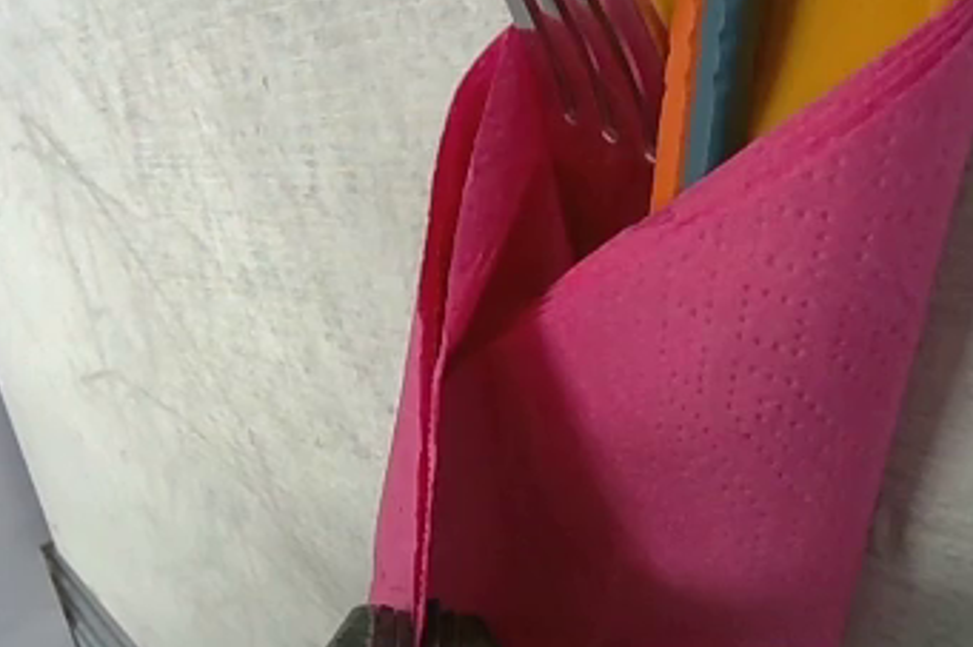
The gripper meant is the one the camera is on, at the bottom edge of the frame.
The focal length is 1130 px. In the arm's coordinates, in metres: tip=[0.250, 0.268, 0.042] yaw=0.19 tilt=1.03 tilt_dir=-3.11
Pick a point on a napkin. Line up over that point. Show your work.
Napkin: pixel (646, 420)
Spot straight below the gripper: (613, 518)
Error right in the picture ~ 0.020 m
Error up in the picture ~ 0.039 m
Picture right, in the arm's axes = (cos(yaw), sin(yaw)) = (cos(0.19), sin(0.19)) = (0.982, 0.189)
Picture up, in the arm's axes = (-sin(yaw), cos(yaw)) = (-0.189, 0.982)
Move = error right * picture right + error up * picture up = 0.020 * (0.982, 0.189) + 0.039 * (-0.189, 0.982) = (0.012, 0.042) m
New position = tip + move = (0.250, 0.268) + (0.012, 0.042) = (0.262, 0.310) m
Length of the move = sqrt(0.012**2 + 0.042**2) = 0.044 m
Lined up already (within 0.02 m)? 0.044 >= 0.02, so no
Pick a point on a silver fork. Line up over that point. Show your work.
Silver fork: pixel (603, 64)
Spot straight below the gripper: (613, 518)
Error right in the picture ~ -0.009 m
Error up in the picture ~ 0.066 m
Picture right, in the arm's axes = (cos(yaw), sin(yaw)) = (cos(0.19), sin(0.19)) = (0.982, 0.189)
Picture up, in the arm's axes = (-sin(yaw), cos(yaw)) = (-0.189, 0.982)
Move = error right * picture right + error up * picture up = -0.009 * (0.982, 0.189) + 0.066 * (-0.189, 0.982) = (-0.021, 0.063) m
New position = tip + move = (0.250, 0.268) + (-0.021, 0.063) = (0.229, 0.331) m
Length of the move = sqrt((-0.021)**2 + 0.063**2) = 0.066 m
Lined up already (within 0.02 m)? 0.066 >= 0.02, so no
